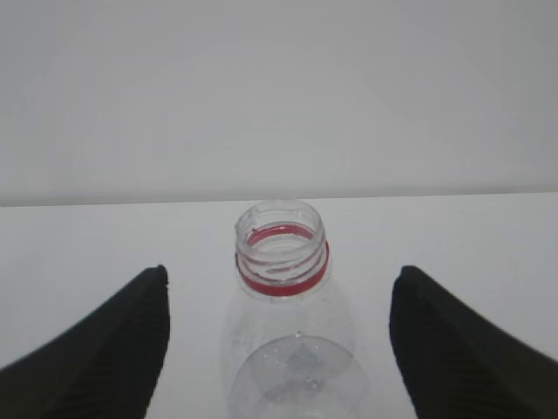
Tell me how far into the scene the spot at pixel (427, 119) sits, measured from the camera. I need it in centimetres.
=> Depth: 45.3 centimetres.
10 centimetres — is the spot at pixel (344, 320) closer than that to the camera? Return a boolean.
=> False
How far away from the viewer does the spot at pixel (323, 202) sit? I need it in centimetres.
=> Looks like 48.8 centimetres.
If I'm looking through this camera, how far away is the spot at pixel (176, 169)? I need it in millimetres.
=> The camera is 513 millimetres from the spot at pixel (176, 169).
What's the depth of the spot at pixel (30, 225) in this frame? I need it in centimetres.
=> About 50.6 centimetres.
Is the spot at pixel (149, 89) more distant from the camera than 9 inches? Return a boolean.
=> True
